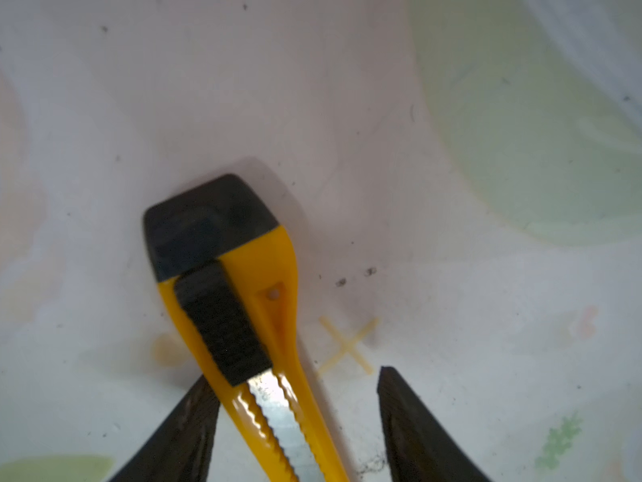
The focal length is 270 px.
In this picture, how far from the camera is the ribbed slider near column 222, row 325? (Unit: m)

around 0.07 m

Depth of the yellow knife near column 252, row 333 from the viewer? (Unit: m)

around 0.07 m

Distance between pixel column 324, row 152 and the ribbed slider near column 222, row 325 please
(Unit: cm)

around 6 cm

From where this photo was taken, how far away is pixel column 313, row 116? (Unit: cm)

around 8 cm

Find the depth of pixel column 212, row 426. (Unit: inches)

around 3 in

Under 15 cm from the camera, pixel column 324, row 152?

yes

